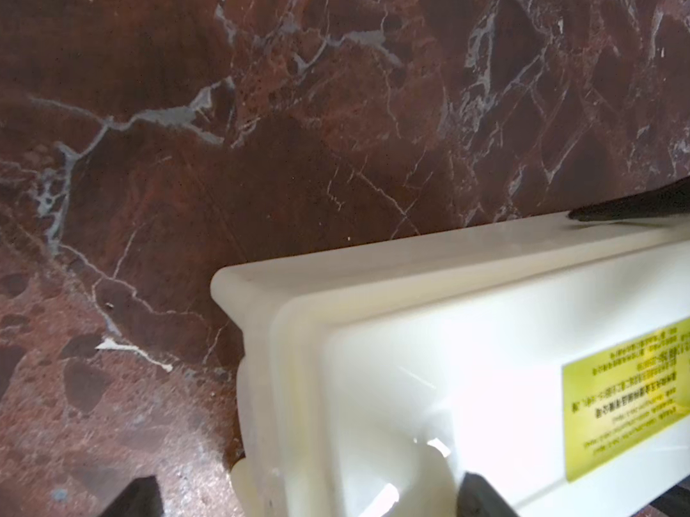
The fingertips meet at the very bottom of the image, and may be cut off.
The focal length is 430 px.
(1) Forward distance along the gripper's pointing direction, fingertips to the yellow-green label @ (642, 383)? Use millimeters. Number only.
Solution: 34
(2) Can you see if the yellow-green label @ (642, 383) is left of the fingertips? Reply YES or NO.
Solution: NO
